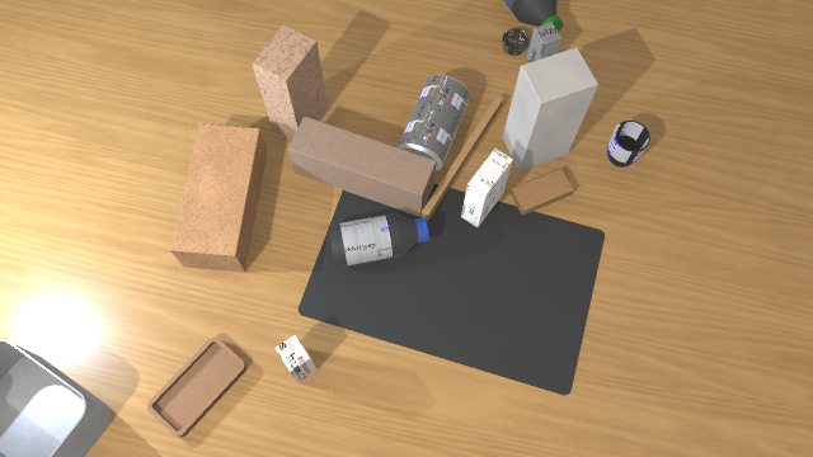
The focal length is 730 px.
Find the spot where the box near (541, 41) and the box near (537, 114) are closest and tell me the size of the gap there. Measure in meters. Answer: approximately 0.085 m
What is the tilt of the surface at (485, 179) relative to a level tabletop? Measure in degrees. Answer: approximately 1°
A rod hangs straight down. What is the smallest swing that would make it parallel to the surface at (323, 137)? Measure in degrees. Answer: approximately 90°
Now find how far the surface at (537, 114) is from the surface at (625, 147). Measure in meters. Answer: approximately 0.211 m
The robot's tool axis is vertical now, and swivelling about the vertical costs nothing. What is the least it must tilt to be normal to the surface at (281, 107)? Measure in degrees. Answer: approximately 90°
